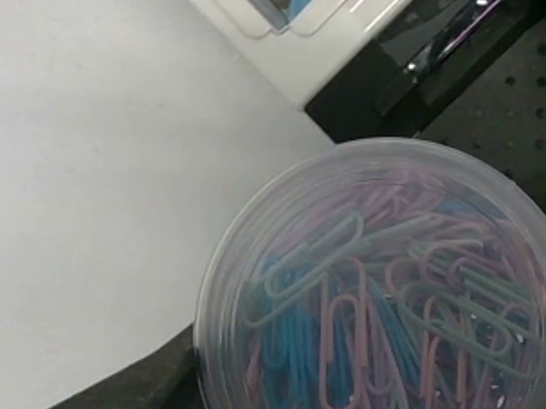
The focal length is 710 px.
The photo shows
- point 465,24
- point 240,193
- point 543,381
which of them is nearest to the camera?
point 543,381

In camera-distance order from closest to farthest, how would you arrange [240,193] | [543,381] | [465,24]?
[543,381], [465,24], [240,193]

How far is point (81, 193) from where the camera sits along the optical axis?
34.0 cm

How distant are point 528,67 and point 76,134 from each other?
0.661 ft

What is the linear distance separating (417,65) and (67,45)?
8.28 inches

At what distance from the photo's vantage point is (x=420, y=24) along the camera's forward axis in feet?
0.566

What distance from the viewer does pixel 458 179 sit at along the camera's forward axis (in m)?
0.109

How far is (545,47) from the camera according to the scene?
0.261 meters

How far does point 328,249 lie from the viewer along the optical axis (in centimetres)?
11.1

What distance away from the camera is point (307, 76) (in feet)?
0.593

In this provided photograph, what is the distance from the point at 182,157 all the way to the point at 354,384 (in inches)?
9.08

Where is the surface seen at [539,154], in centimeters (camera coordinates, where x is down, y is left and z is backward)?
(-2.0, -10.4, -26.5)

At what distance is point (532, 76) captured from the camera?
26.3 centimetres

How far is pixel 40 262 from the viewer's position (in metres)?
0.347

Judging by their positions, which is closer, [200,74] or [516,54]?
[516,54]

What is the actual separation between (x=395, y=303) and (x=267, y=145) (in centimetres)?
21.4

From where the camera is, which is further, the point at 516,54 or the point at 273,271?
the point at 516,54

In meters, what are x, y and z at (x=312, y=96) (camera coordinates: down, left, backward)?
(-0.027, -0.010, -0.181)

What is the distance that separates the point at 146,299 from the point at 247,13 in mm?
184

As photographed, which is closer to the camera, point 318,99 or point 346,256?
point 346,256

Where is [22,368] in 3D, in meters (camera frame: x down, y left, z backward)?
(0.076, 0.114, -0.352)

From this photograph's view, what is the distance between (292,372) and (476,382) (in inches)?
1.10

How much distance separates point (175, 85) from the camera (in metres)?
0.326
